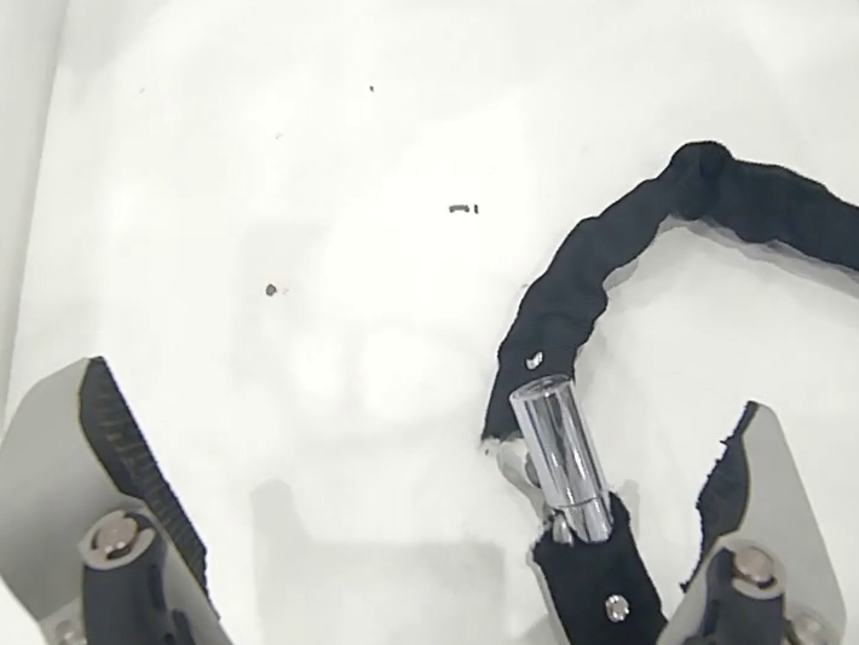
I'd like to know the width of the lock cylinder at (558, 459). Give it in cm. approx. 1.8 centimeters
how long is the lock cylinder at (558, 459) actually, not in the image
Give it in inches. approx. 1.9 inches
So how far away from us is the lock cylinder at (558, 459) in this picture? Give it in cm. approx. 16.8 centimeters
